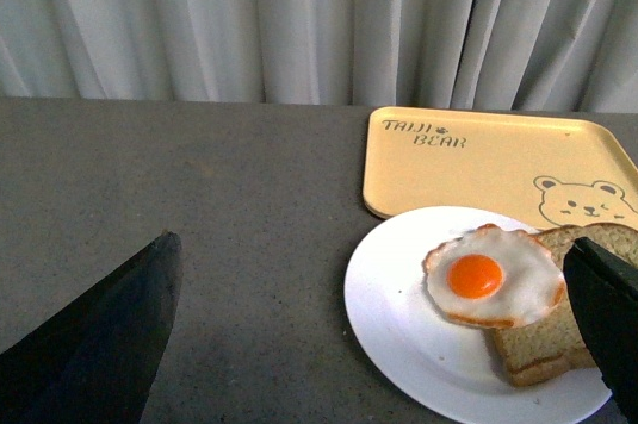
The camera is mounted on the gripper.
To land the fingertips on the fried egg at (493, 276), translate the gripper 0.117 meters right, 0.194 meters down and 0.186 meters forward.
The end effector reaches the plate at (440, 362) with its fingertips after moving 0.072 meters right, 0.231 meters down and 0.139 meters forward.
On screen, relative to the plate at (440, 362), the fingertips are higher.
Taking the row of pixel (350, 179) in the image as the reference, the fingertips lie below it.
